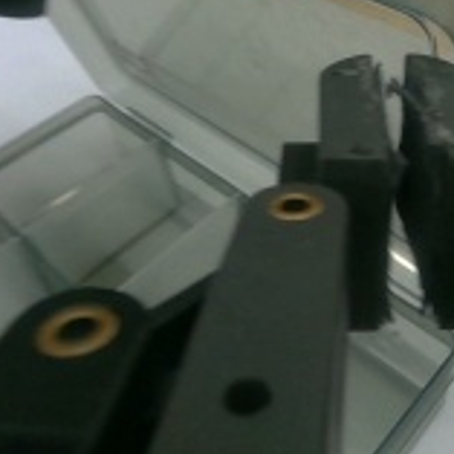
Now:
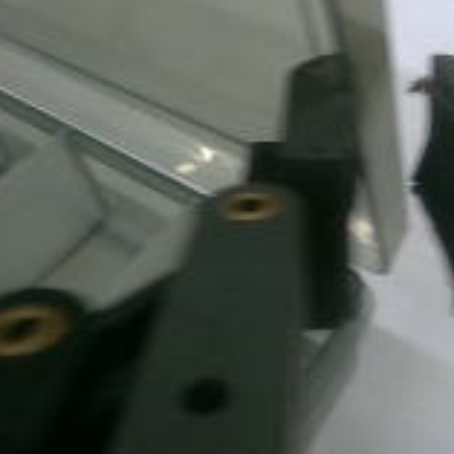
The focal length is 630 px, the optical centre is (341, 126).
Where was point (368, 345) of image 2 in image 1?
out of view
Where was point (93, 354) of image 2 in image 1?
on the gripper
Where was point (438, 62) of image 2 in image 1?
on the gripper
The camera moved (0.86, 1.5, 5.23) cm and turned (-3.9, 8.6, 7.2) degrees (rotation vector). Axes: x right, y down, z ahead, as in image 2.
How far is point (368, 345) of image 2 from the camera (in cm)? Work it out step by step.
Match in image 1: out of view, so can't triangulate
Estimated depth ~ 17.5 cm
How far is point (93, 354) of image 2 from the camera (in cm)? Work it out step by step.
Match in image 1: it moves with the camera, so can't triangulate
Estimated depth ~ 6.0 cm
